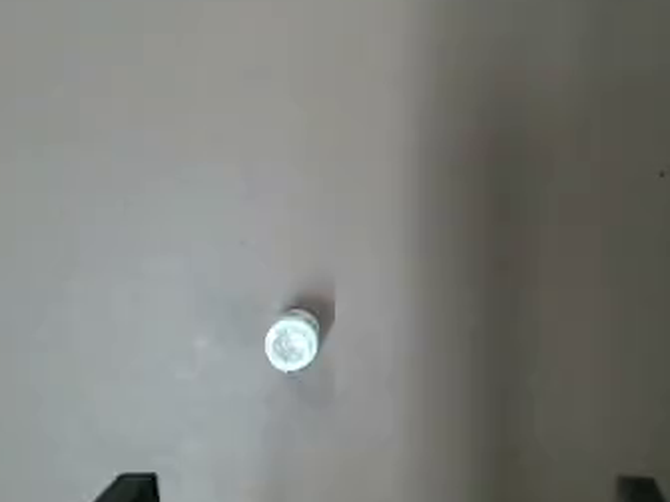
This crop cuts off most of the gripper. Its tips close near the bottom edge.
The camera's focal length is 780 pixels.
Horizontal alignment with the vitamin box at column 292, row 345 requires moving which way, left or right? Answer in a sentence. To center on the vitamin box at column 292, row 345, the arm must translate left.
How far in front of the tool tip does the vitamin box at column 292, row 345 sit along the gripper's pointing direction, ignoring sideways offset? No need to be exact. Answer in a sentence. Looking down the gripper's axis, the fingertips are behind the vitamin box at column 292, row 345 by 13 in.
